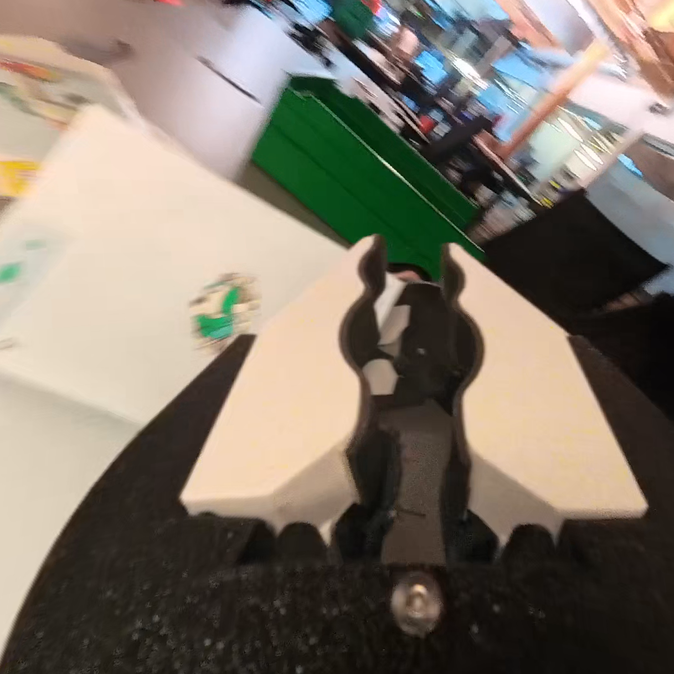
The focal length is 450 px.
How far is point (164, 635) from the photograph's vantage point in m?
0.054

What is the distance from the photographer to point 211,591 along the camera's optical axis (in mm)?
57

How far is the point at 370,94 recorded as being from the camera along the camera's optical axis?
208.6 cm

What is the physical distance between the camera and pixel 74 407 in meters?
0.219

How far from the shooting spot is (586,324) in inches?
20.28

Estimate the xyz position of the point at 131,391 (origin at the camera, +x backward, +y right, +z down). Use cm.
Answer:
(-23.0, -9.0, 2.2)

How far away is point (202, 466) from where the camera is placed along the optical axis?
0.247 feet

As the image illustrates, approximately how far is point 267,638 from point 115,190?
8.51 inches

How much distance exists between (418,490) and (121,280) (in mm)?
226

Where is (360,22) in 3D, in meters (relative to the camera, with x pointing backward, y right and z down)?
(-3.442, 0.218, -2.608)

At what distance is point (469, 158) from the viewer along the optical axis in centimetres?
450.3

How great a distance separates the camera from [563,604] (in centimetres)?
4.9

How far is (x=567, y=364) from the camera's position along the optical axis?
82mm

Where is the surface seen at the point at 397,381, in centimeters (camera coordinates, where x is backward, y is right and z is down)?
(-29.2, 4.3, 2.7)
